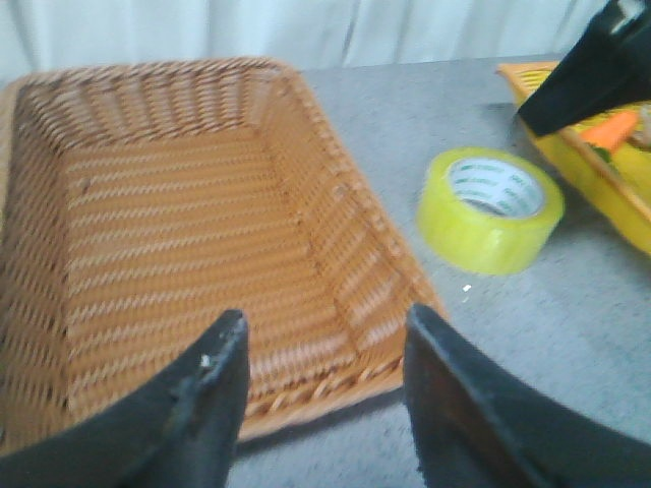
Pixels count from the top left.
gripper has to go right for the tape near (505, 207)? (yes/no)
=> Yes
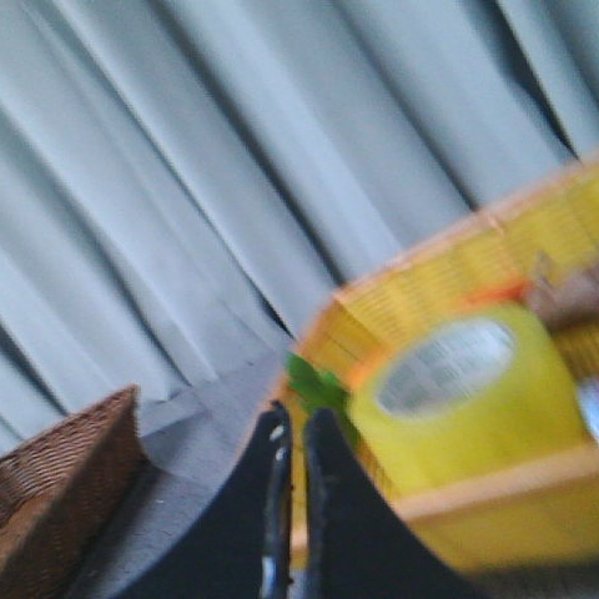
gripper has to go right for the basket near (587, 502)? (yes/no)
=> Yes
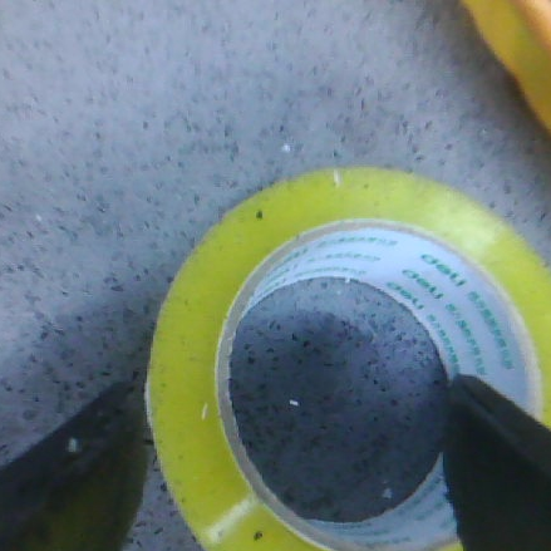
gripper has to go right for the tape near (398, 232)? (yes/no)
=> Yes
